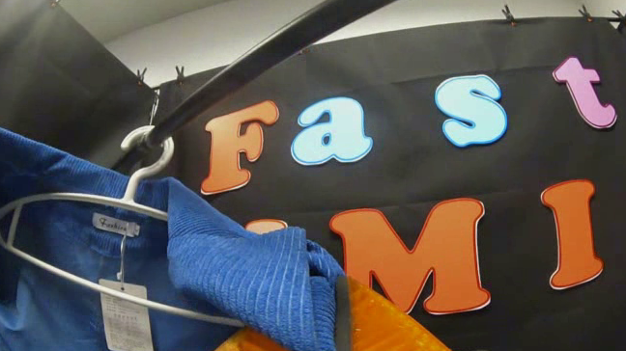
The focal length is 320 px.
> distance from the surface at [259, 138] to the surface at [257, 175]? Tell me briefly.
13.7 cm or so.
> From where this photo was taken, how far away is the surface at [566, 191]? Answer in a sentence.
It's 58.0 cm away.
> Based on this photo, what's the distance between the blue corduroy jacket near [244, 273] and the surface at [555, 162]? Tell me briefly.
81.4 cm
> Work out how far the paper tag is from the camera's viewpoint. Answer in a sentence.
The depth is 17.6 cm.
